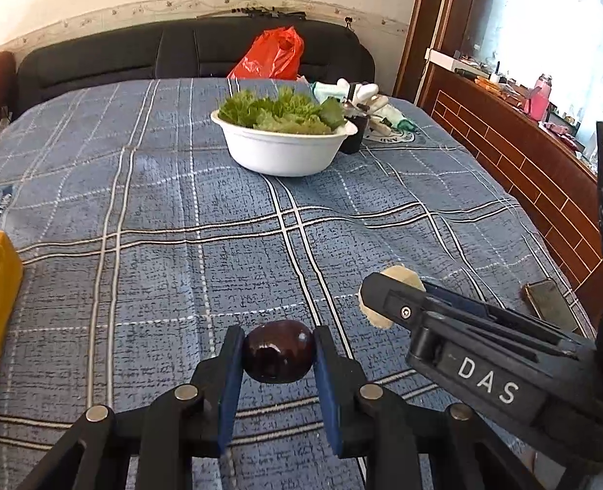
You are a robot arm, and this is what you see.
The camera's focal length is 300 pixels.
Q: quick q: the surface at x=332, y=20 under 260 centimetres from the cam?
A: Yes
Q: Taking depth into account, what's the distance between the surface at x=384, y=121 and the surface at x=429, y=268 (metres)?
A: 0.321
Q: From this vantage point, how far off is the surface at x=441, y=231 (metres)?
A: 0.279
